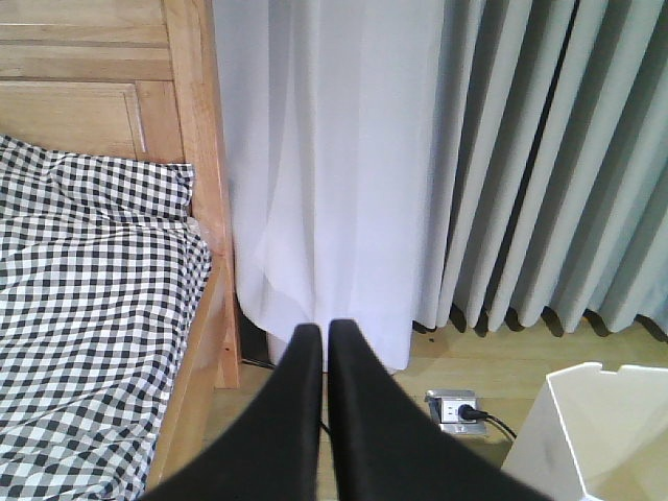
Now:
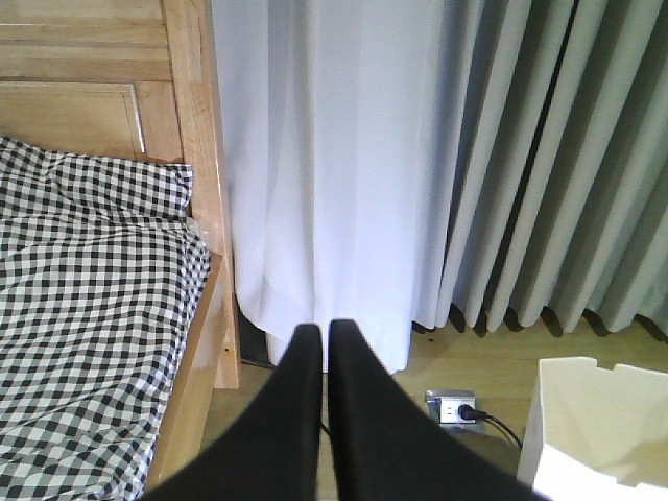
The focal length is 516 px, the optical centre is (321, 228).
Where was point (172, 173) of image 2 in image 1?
[173, 173]
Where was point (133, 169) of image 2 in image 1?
[134, 169]
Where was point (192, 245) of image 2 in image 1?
[193, 245]
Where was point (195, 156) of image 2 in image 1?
[196, 155]
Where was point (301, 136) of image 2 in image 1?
[301, 135]
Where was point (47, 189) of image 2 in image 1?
[48, 189]
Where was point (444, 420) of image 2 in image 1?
[444, 420]
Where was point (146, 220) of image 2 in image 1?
[147, 220]
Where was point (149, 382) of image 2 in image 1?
[150, 382]
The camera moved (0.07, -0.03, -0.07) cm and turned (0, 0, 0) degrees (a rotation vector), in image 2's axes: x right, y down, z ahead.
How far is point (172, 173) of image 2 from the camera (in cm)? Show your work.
Match in image 1: (173, 173)
Lens distortion: small
With the camera's turn undone = (173, 173) rotated by (0, 0, 0) degrees = (173, 173)
Parallax in x = 173 − 172 = 1 px, too small to triangulate
Estimated depth ≈ 94.9 cm
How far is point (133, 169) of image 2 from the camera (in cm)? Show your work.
Match in image 1: (134, 169)
Lens distortion: small
With the camera's turn undone = (134, 169) rotated by (0, 0, 0) degrees = (134, 169)
Parallax in x = 134 − 133 = 1 px, too small to triangulate
Estimated depth ≈ 93.5 cm
